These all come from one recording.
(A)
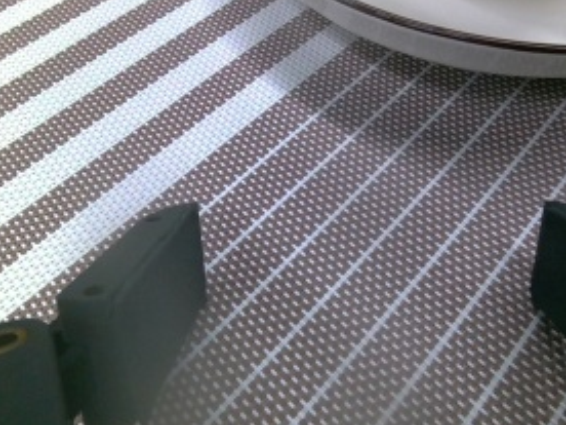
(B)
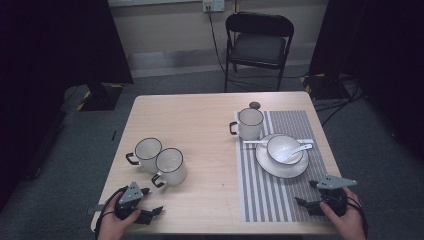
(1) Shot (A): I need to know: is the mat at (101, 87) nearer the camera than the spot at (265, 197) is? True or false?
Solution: false
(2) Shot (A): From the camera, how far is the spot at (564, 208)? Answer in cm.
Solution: approx. 7.6 cm
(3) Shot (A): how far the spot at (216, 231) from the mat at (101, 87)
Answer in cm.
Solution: approx. 6.4 cm
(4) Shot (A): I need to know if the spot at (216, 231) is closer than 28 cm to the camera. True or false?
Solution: true
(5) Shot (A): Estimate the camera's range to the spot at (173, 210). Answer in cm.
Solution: approx. 8.8 cm
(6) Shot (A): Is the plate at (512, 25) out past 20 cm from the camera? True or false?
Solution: false
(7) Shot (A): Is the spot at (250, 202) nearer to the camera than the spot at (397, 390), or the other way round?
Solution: the spot at (397, 390)
